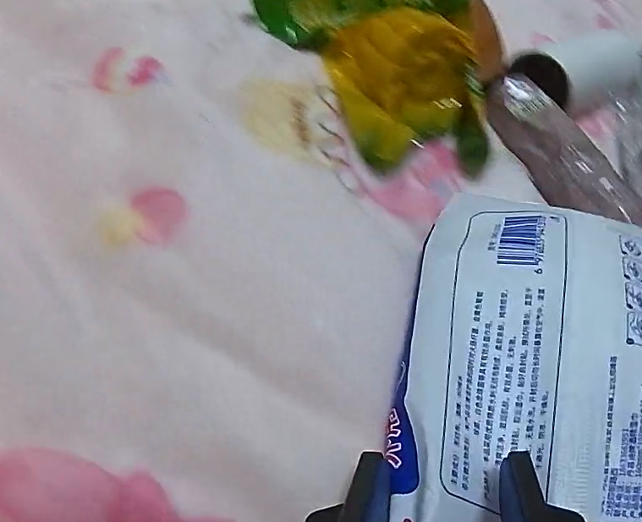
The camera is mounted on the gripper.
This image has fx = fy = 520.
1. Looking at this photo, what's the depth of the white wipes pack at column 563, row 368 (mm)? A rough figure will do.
113
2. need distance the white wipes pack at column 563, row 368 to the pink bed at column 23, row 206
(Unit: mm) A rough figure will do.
149
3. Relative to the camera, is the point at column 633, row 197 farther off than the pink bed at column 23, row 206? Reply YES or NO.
YES
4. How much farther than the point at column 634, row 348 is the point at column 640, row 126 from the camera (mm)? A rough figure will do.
147
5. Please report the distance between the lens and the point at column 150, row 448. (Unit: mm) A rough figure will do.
109
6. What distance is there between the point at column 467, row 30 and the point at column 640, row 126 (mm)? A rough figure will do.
135
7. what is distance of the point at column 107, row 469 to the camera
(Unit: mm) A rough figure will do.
103
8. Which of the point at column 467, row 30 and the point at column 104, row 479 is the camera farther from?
point at column 467, row 30
